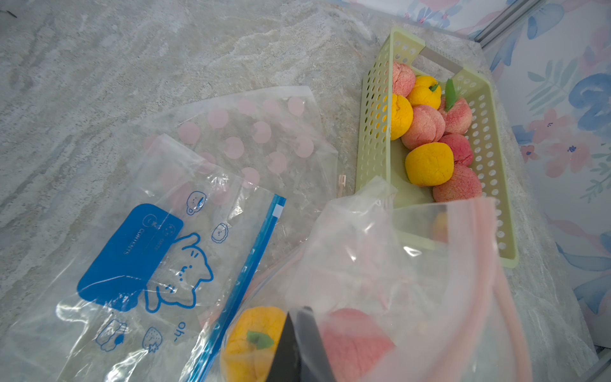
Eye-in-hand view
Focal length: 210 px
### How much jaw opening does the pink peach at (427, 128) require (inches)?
2.0in

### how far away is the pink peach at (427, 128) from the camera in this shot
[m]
0.330m

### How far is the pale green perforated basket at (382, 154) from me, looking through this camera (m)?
0.262m

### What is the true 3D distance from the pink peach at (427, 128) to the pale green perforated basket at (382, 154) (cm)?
12.7cm

